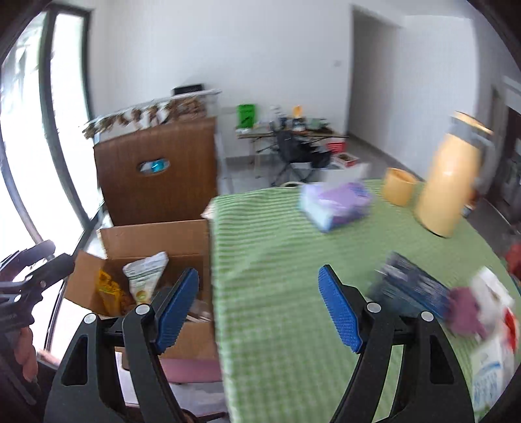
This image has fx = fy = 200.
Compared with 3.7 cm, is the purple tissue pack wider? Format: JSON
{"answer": true}
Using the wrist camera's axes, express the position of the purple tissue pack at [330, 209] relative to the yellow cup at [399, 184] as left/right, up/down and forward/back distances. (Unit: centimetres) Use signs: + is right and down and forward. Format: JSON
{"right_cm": -24.2, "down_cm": 7.2, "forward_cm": -8.0}
